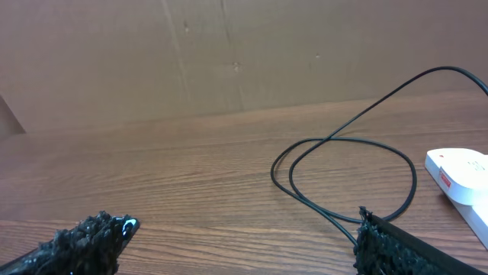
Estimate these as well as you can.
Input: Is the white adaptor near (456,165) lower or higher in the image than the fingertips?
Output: Higher.
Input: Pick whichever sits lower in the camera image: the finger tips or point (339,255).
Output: Point (339,255).
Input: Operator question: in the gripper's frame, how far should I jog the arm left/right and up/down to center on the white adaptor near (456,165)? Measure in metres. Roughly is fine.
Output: Right by 0.24 metres, then down by 0.07 metres.
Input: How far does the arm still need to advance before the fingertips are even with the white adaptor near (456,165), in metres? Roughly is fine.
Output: Roughly 0.16 metres.
